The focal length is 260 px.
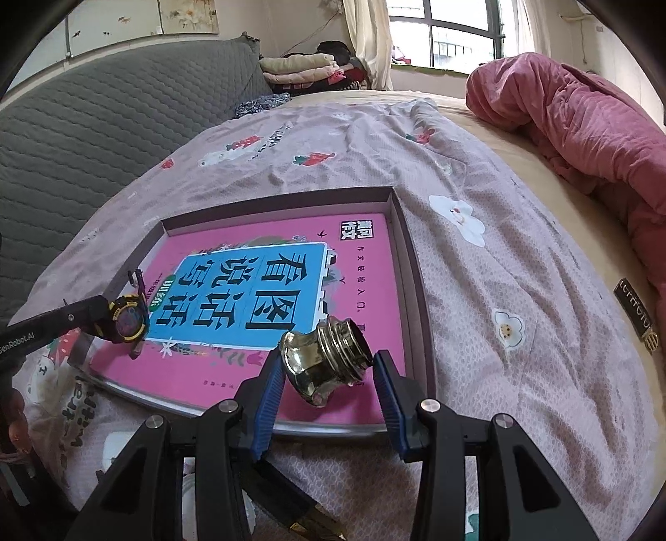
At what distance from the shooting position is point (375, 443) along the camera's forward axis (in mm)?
118

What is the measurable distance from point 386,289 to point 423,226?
0.100 meters

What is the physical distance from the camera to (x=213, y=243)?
26.9 centimetres

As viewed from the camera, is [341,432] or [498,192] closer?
[341,432]

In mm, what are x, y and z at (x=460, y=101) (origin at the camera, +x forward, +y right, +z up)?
(939, 682, 1000)

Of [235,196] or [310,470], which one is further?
[235,196]

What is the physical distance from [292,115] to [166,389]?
2.642 ft

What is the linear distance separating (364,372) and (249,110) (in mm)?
1407

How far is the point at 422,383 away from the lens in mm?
120

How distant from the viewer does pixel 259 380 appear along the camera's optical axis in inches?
3.54

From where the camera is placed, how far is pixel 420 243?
8.93 inches

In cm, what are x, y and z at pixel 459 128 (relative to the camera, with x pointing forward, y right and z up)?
(51.6, 34.4, 43.4)

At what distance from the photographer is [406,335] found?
0.154 meters

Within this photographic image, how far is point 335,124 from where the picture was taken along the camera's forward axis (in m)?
0.530

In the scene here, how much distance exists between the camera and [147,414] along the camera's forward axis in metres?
0.142

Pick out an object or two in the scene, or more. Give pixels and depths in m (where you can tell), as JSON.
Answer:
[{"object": "black-strapped watch", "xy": [128, 323], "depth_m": 0.170}, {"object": "bottle", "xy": [329, 358], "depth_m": 0.106}, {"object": "quilt", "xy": [583, 125]}]

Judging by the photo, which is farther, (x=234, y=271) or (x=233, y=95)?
(x=233, y=95)

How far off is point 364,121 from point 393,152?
18.2 centimetres
